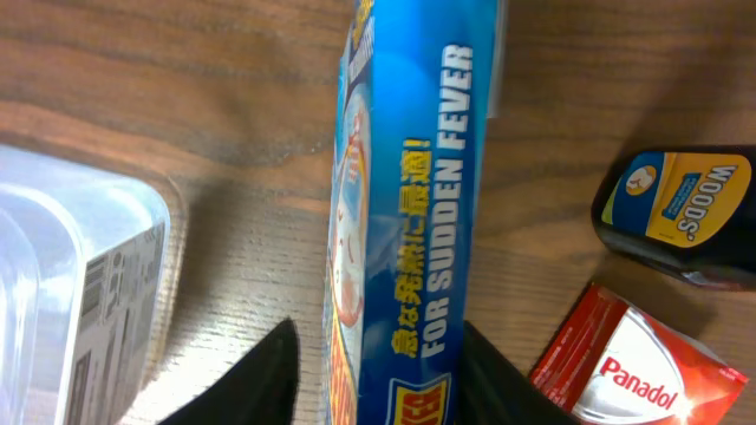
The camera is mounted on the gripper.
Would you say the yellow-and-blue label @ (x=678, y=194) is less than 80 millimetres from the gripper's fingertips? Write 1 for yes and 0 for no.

0

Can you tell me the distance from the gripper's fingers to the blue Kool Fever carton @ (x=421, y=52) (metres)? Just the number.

0.069

